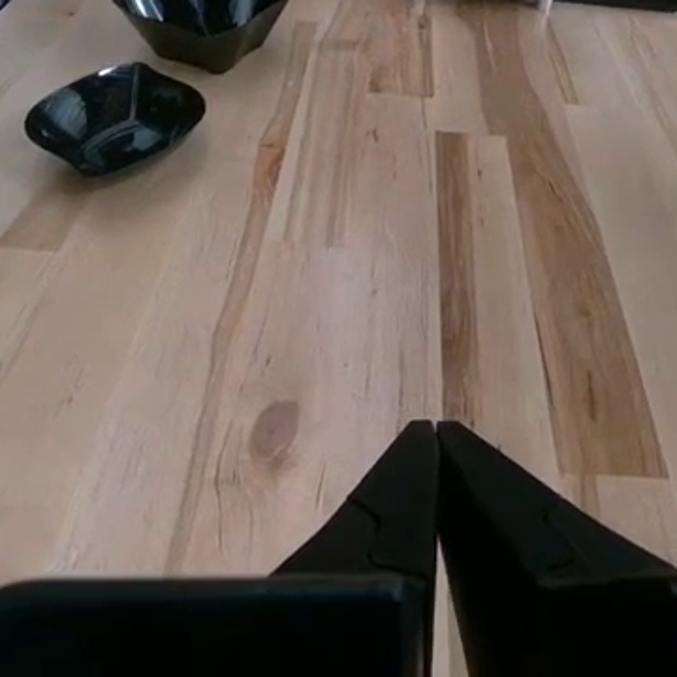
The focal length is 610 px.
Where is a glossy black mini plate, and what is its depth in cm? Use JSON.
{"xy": [128, 111], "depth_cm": 35.0}
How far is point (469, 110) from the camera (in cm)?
39.8
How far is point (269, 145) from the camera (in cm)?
35.6
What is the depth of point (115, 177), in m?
0.327
